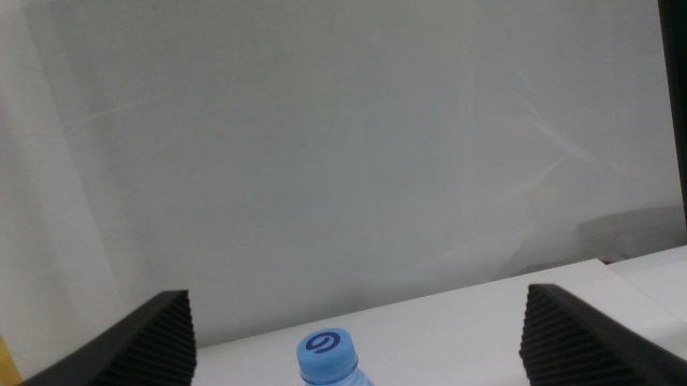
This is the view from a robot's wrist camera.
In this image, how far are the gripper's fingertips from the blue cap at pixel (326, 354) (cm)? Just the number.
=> 15.2
